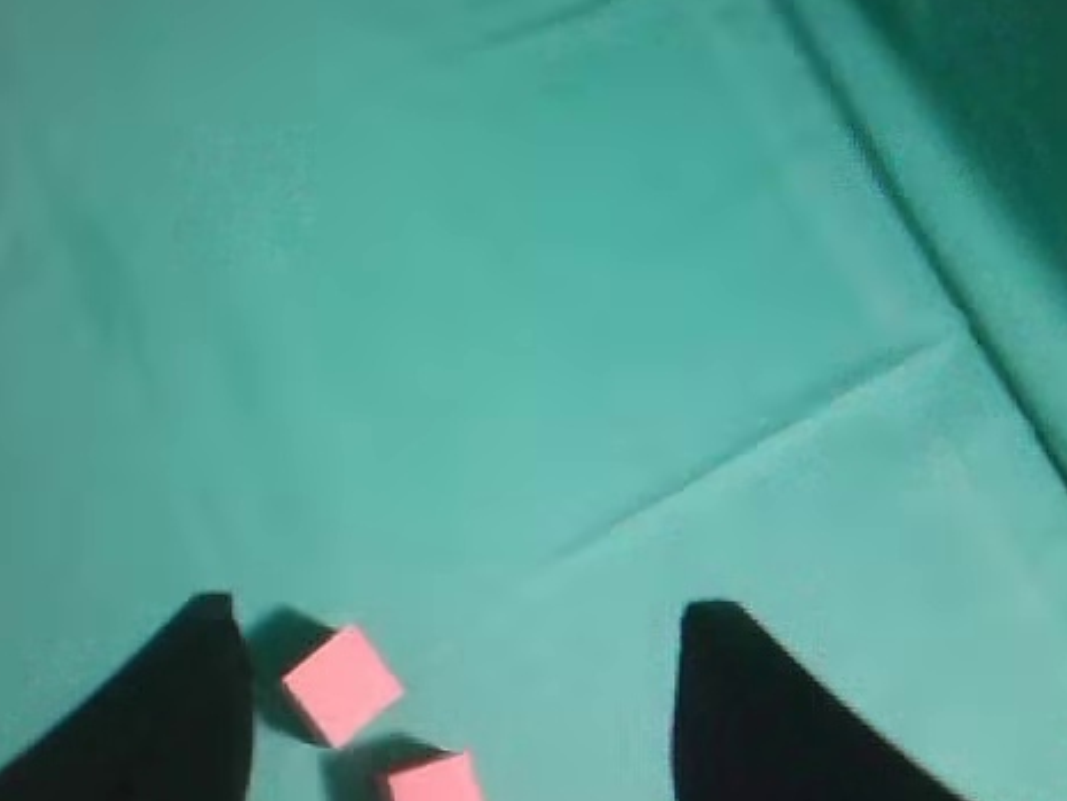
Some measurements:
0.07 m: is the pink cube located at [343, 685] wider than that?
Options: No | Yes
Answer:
No
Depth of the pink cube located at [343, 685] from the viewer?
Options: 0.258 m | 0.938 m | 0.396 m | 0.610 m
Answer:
0.396 m
